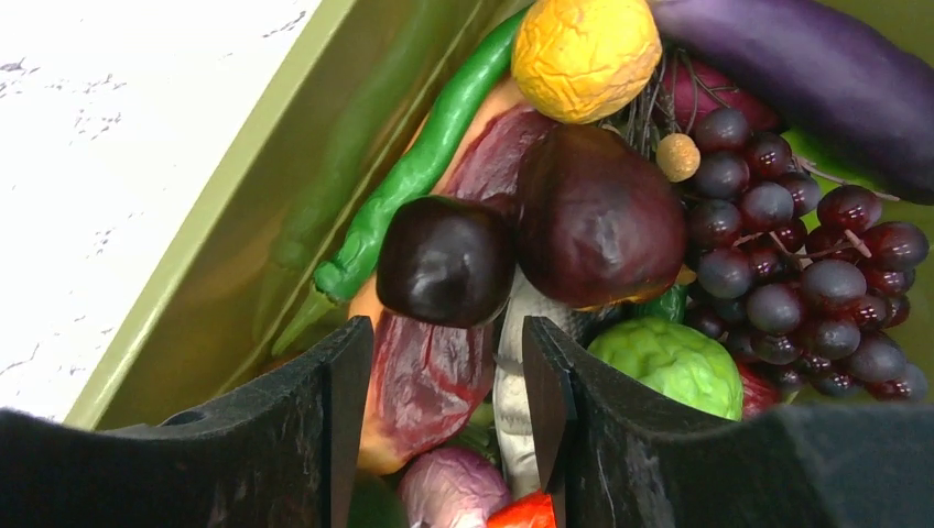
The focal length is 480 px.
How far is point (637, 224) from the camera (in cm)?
18.1
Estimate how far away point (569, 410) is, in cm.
8.9
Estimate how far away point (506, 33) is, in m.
0.224
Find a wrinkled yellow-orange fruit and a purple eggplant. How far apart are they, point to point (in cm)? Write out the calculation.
Wrinkled yellow-orange fruit: pixel (588, 43), depth ≈ 18.4 cm
Purple eggplant: pixel (847, 87), depth ≈ 19.3 cm
Difference in the image plane ≈ 10.9 cm
Depth difference = 19.3 − 18.4 = 0.9 cm
Straight-line distance = √(difference in the image plane² + depth difference²) = √(10.9² + 0.9²) = 10.9 cm
